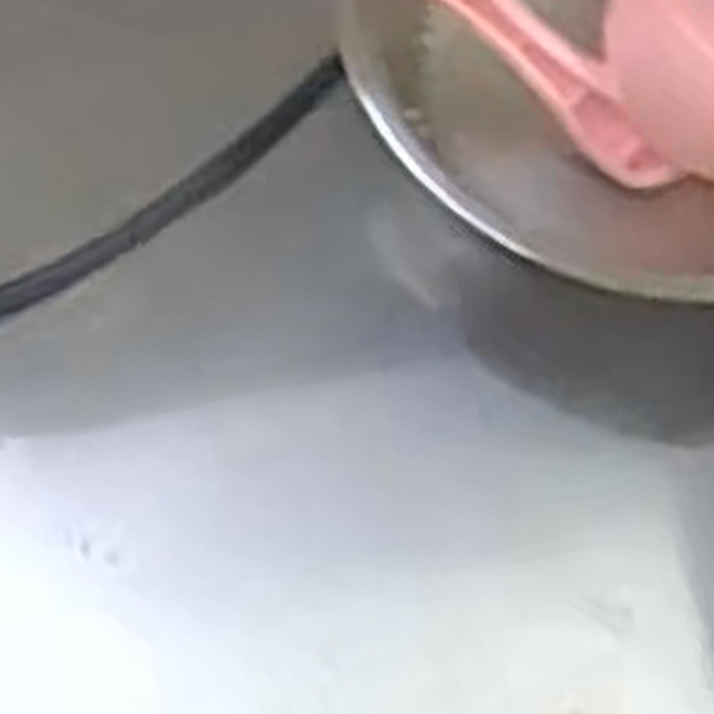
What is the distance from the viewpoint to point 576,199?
2.181ft

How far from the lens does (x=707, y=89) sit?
2.025ft

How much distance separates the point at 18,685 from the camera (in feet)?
1.89

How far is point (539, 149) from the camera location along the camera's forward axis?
66.0cm

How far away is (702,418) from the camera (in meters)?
0.68

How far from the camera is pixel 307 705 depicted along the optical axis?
1.904 feet

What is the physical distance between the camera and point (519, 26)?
61.0 cm
